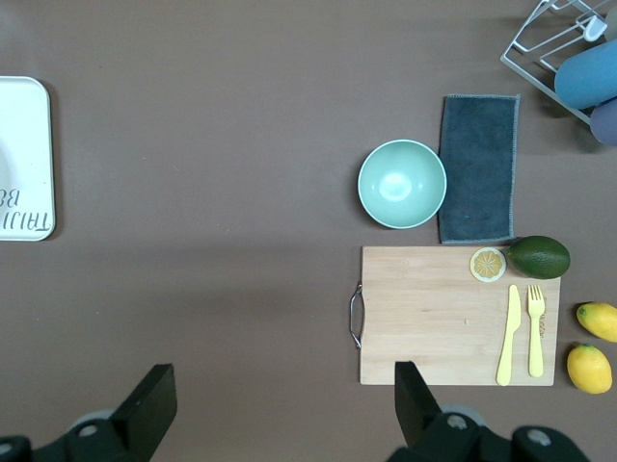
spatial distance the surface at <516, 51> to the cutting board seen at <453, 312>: 0.433 m.
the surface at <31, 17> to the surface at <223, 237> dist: 0.463 m.
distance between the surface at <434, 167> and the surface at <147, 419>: 0.534 m.
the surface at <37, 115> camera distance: 0.602 m.
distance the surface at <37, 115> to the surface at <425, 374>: 0.772 m.
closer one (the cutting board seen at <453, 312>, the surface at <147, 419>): The surface at <147, 419>.
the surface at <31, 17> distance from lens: 0.592 m.
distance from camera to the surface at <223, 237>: 0.621 m.
